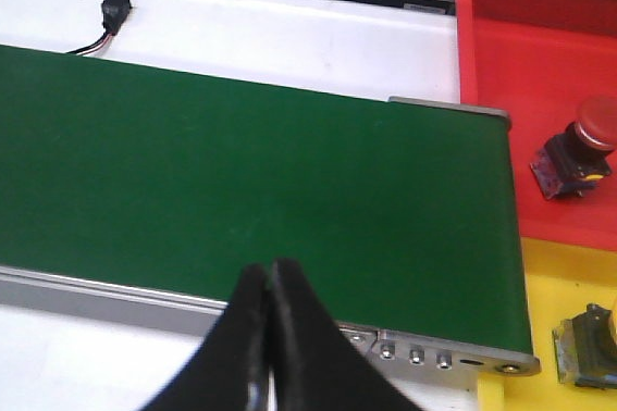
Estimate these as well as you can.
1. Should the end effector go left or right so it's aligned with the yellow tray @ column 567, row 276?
right
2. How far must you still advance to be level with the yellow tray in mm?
approx. 207 millimetres
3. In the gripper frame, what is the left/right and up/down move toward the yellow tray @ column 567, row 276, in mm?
right by 193 millimetres, down by 126 millimetres
